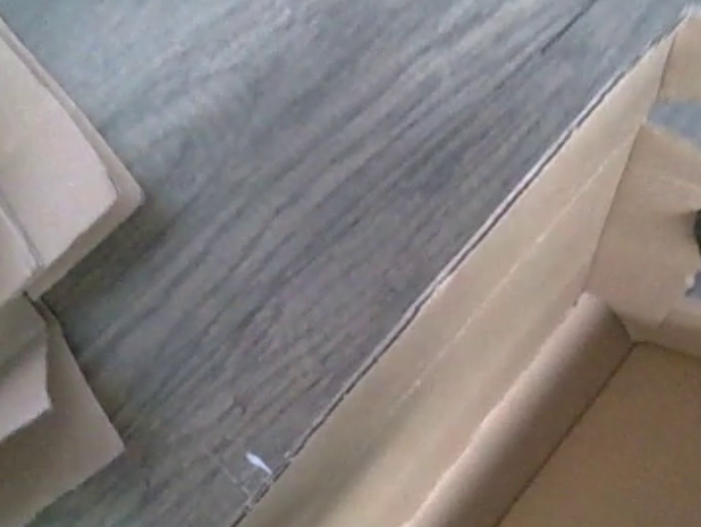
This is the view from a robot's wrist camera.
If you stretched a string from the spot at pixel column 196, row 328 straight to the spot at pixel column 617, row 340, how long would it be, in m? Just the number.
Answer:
0.152
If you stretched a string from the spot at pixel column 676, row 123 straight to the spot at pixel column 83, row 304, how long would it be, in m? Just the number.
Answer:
0.236
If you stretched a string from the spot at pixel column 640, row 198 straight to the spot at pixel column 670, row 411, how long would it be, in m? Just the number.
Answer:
0.086
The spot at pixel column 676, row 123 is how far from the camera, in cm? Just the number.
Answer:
29.2
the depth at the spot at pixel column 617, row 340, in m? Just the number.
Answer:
0.260
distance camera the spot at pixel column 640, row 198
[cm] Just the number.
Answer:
17.6
